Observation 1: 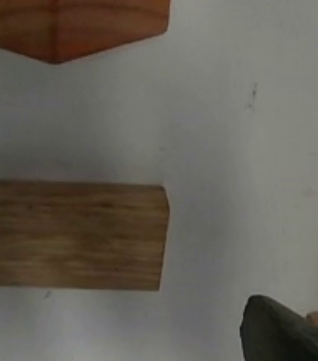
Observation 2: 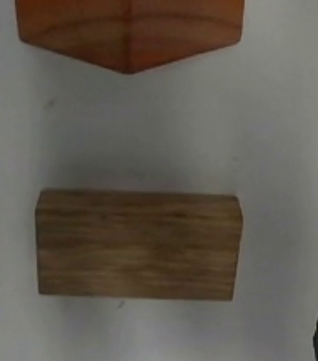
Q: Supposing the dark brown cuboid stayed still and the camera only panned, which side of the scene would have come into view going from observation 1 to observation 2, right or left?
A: left
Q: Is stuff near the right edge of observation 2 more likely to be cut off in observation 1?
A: no
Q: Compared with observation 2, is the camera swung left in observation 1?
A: no
